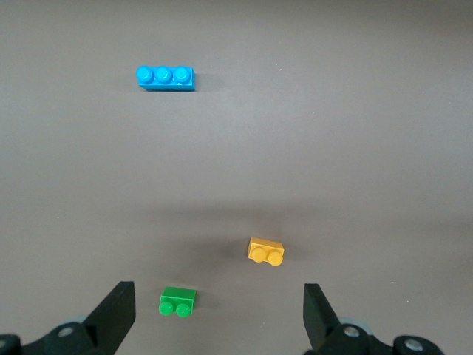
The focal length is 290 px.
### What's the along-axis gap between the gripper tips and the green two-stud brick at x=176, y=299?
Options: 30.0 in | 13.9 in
13.9 in

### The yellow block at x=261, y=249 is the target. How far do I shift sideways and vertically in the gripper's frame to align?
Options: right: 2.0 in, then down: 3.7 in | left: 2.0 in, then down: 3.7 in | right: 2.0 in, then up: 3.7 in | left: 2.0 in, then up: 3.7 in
right: 2.0 in, then down: 3.7 in

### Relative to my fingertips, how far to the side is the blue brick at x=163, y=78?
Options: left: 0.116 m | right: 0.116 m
left: 0.116 m

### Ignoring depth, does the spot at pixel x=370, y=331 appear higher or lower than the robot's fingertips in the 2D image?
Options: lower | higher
lower

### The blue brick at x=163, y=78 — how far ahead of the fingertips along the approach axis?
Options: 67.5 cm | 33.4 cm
33.4 cm

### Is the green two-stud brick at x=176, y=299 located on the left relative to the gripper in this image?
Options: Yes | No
Yes

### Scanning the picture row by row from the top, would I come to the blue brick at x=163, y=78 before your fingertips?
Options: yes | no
yes

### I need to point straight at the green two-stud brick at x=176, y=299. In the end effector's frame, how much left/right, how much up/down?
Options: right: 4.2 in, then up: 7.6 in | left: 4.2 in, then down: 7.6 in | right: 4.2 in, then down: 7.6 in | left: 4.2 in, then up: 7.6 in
left: 4.2 in, then down: 7.6 in

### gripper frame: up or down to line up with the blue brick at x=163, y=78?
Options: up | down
up

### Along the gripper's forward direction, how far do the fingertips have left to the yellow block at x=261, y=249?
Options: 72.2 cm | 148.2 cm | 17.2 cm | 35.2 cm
35.2 cm

